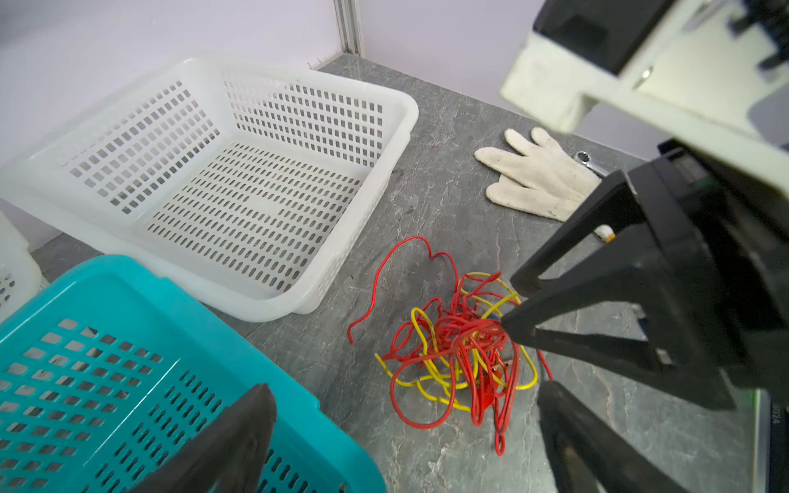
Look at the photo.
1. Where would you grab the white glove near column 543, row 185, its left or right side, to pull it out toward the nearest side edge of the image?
Right
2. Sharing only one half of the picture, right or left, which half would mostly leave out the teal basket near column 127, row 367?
Right
